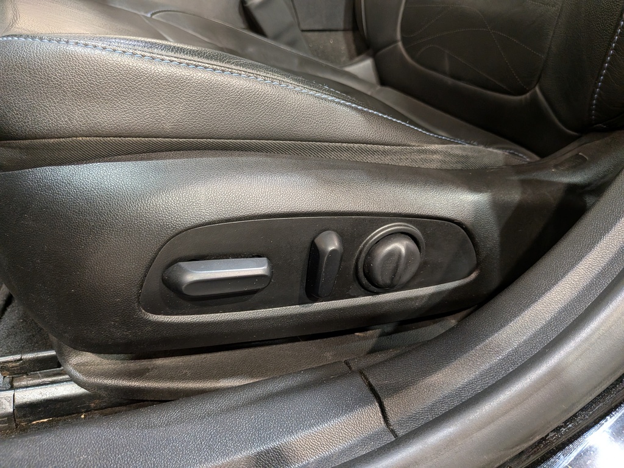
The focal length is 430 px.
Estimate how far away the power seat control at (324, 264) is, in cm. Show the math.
Opposite edges: (331, 230), (317, 298)
Physical size ≈ 5.2 cm
Size in the image = √((331 − 317)² + (298 − 230)²) = 69 px
Depth = focal length × physical size ÷ size in the image = 430 × 5.2 ÷ 69 = 32.4 cm
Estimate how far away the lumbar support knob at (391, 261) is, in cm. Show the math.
Opposite edges: (363, 262), (420, 261)
Physical size ≈ 4.6 cm
Size in the image = √((420 − 363)² + (262 − 261)²) = 57 px
Depth = focal length × physical size ÷ size in the image = 430 × 4.6 ÷ 57 = 34.7 cm
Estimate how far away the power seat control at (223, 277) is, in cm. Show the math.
Opposite edges: (163, 282), (271, 273)
Physical size ≈ 7.6 cm
Size in the image = √((271 − 163)² + (282 − 273)²) = 108 px
Depth = focal length × physical size ÷ size in the image = 430 × 7.6 ÷ 108 = 30.3 cm
